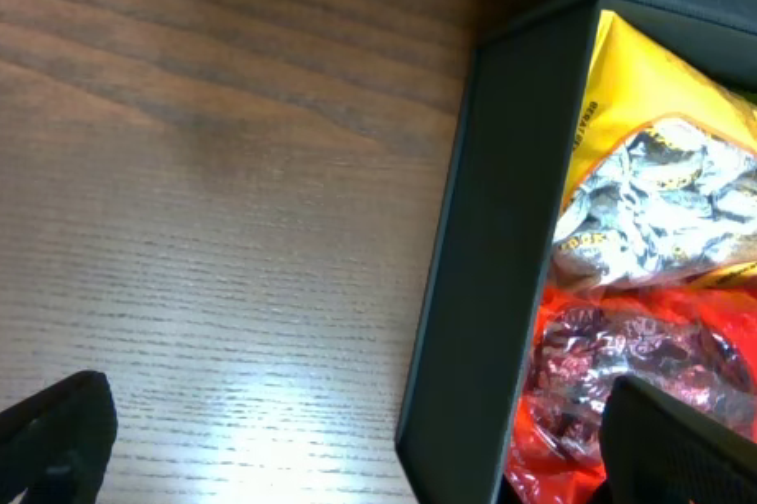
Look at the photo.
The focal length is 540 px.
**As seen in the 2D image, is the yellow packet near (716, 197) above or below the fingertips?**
Above

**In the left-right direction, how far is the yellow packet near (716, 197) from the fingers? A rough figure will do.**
Right 12 cm

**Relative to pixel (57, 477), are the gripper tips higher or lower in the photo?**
Higher

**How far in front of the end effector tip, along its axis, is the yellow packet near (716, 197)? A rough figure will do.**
Roughly 9 cm

